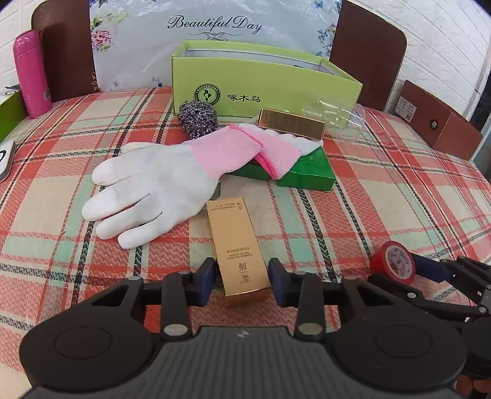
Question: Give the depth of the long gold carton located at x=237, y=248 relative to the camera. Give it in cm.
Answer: That's 14.7 centimetres.

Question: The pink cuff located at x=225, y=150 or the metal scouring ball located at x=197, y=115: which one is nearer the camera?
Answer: I'd say the pink cuff.

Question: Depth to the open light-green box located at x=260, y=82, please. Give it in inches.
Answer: 10.7 inches.

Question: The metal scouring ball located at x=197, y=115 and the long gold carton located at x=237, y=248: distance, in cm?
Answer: About 16.8 centimetres.

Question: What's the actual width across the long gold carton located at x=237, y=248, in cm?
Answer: I'd say 2.8 centimetres.

